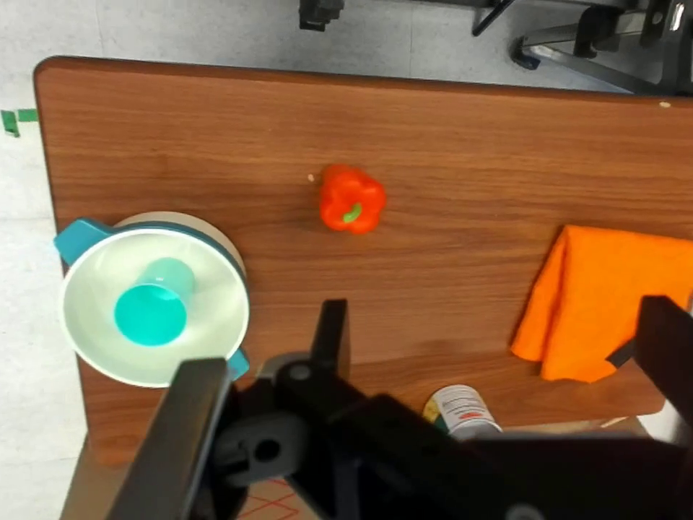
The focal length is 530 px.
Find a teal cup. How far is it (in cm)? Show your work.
Position in the image: (151, 308)
Endpoints: (128, 339), (191, 270)
Apparent size = √((191 − 128)² + (339 − 270)²) = 93 px
Actual size ≈ 6.3 cm
Distance from the camera = focal length × actual size / apparent size = 530 × 6.3 / 93 = 35.9 cm
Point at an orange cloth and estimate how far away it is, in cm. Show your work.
Position in the image: (610, 266)
Endpoints: (579, 380), (634, 233)
Apparent size = √((634 − 579)² + (380 − 233)²) = 157 px
Actual size ≈ 15.3 cm
Distance from the camera = focal length × actual size / apparent size = 530 × 15.3 / 157 = 51.6 cm
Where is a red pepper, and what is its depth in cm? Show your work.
Position in the image: (353, 197)
Endpoints: (320, 194), (384, 205)
Apparent size = √((384 − 320)² + (205 − 194)²) = 65 px
Actual size ≈ 4.6 cm
Distance from the camera = focal length × actual size / apparent size = 530 × 4.6 / 65 = 37.5 cm
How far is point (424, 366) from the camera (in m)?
0.511
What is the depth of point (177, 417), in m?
0.098
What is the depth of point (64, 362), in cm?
116.2
